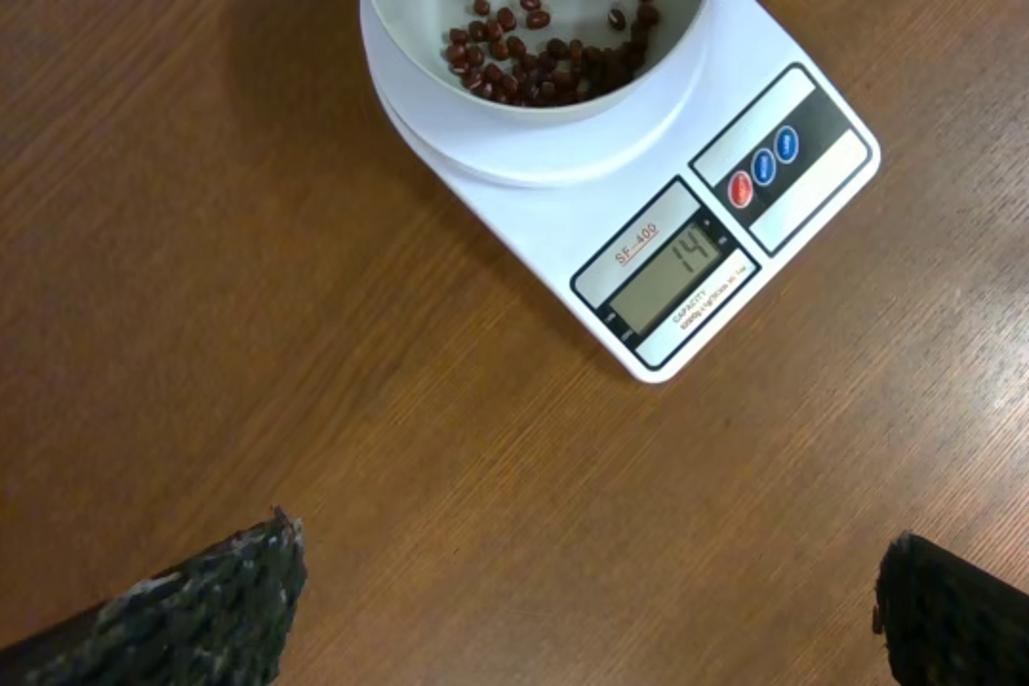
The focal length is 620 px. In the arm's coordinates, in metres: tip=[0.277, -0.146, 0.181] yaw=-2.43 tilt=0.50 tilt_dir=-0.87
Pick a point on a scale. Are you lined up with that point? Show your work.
Scale: pixel (658, 201)
Where the gripper would land: (593, 435)
Error right in the picture ≈ 0.027 m
Error up in the picture ≈ 0.103 m
Picture right, in the arm's axes = (cos(yaw), sin(yaw)) = (cos(-2.43), sin(-2.43)) = (-0.757, -0.653)
Picture up, in the arm's axes = (-sin(yaw), cos(yaw)) = (0.653, -0.757)
Move = error right × picture right + error up × picture up = 0.027 × (-0.757, -0.653) + 0.103 × (0.653, -0.757) = (0.047, -0.096) m
Target = tip + move = (0.277, -0.146) + (0.047, -0.096) = (0.324, -0.242) m
Length of the move = √(0.047² + (-0.096)²) = 0.107 m
Lined up (within 0.02 m)? 0.107 ≥ 0.02, so no
